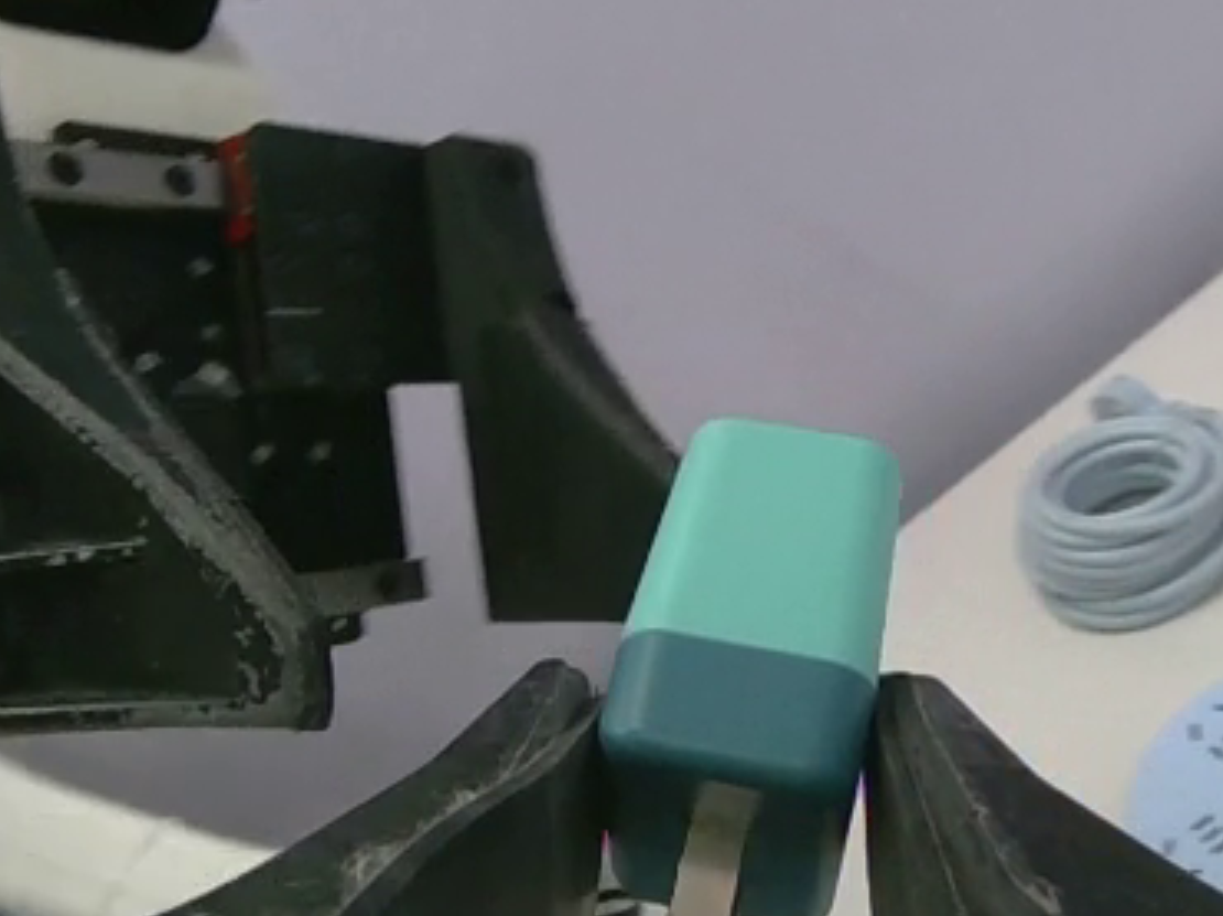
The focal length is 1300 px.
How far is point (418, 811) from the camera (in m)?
0.097
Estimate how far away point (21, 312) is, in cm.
18.1
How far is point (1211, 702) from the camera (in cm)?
46.3
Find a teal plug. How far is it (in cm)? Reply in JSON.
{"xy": [742, 696], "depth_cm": 12.7}
